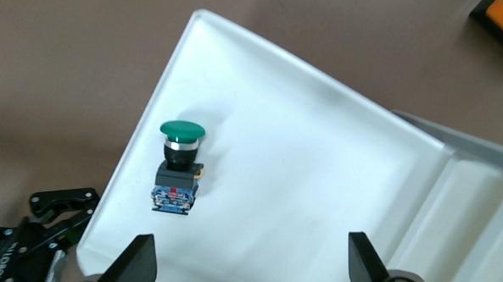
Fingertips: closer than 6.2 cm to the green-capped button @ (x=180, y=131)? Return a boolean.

False

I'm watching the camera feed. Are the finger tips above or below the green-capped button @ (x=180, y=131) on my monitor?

Below

